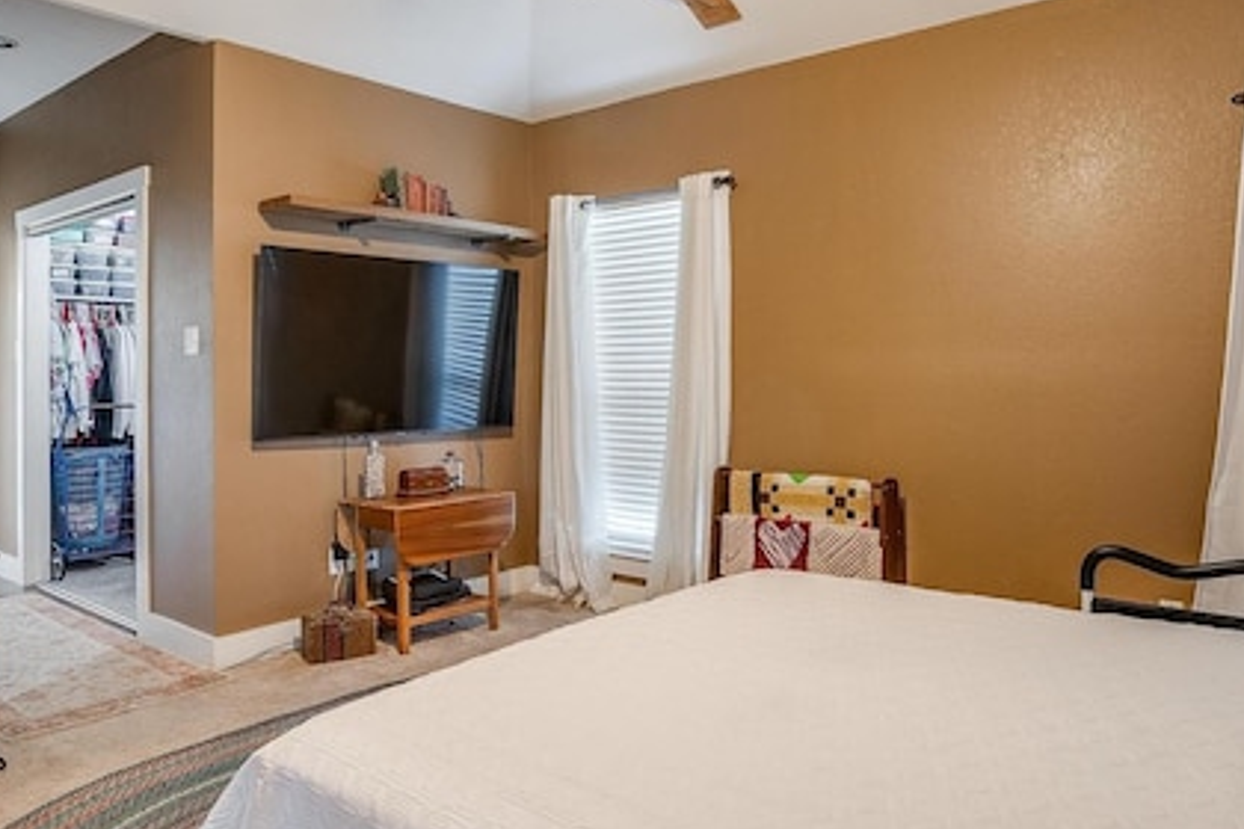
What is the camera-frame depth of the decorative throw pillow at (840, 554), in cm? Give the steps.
Edge pixels: (808, 554), (882, 554)
Physical size parallel to the image plane: about 30.0 cm
Size in pixels = 882 - 808 = 74 px
Focal length: about 900 px
Distance from the camera = focal length * physical size / size in pixels = 900 * 30.0 / 74 = 364.9 cm
